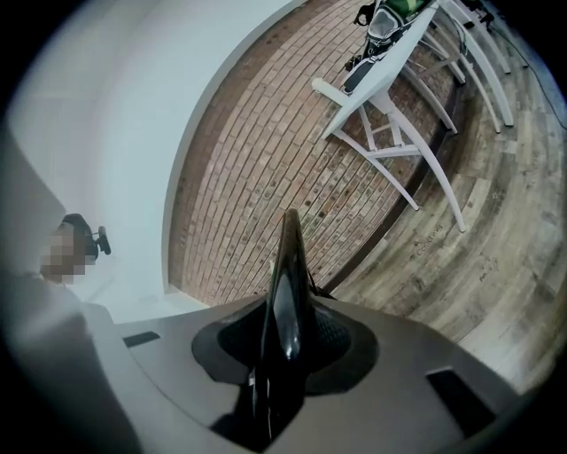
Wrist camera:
The spot at pixel (384, 161) sits twenty-five inches from the camera.
The range from the camera to the spot at pixel (345, 152) is twenty-six inches.
By my estimate, the spot at pixel (239, 229) is thirty-four inches from the camera.
Comparing the spot at pixel (225, 266) and the spot at pixel (376, 247), the smaller distance from the camera belongs to the spot at pixel (376, 247).
The distance between the camera and the spot at pixel (173, 196) comes out to twenty-eight inches.
Measured from the camera, the spot at pixel (372, 229) is thirty-two inches away.
Straight-line distance, the spot at pixel (239, 229) to the spot at pixel (372, 229): thirty-five inches.
